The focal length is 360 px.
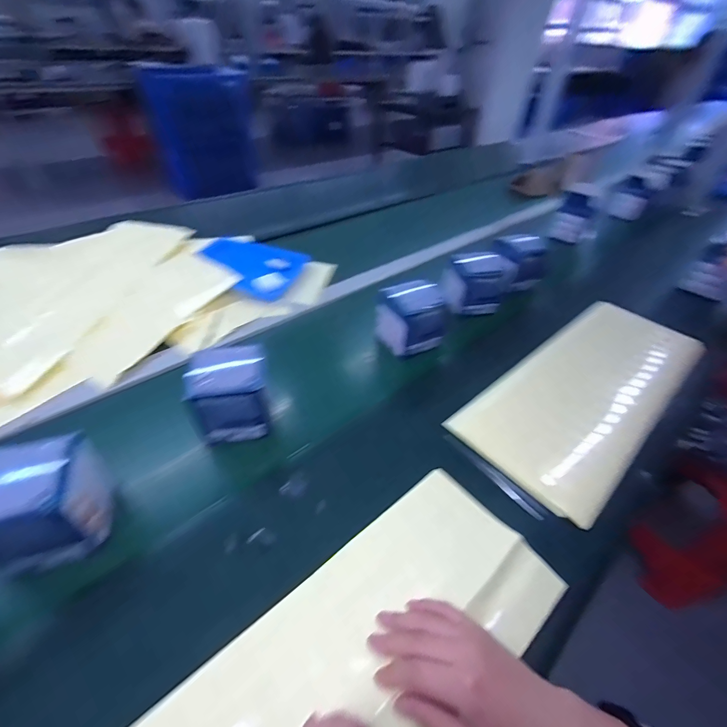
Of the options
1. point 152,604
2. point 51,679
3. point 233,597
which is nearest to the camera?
point 51,679

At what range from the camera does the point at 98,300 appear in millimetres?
609

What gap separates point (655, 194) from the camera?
1096mm

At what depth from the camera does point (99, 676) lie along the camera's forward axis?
0.42m

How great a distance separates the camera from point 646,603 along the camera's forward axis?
4.469ft

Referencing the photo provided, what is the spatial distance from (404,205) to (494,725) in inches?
62.58

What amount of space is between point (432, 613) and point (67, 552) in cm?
34.5

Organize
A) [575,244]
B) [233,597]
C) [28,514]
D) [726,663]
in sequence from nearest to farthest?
[28,514], [233,597], [575,244], [726,663]

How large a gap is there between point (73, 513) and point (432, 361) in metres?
0.52

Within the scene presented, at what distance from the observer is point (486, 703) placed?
0.24 meters

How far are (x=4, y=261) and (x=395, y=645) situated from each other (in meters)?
0.88

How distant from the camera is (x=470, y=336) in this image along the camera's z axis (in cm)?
69.5

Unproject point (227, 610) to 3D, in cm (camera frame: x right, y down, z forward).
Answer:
(-21.3, 38.8, 56.5)

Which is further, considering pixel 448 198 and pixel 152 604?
pixel 448 198

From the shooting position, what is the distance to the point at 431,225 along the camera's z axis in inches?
57.41

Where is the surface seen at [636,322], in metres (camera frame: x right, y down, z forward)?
(0.529, -0.080, 0.697)

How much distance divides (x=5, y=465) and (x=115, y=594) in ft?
0.87

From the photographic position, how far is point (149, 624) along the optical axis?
1.614ft

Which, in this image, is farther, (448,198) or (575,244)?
(448,198)

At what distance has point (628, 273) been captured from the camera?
885 mm

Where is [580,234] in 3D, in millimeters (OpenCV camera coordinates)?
(570, -339, 947)

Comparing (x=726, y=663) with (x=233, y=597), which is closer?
(x=233, y=597)

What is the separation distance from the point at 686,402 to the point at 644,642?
117.7 cm
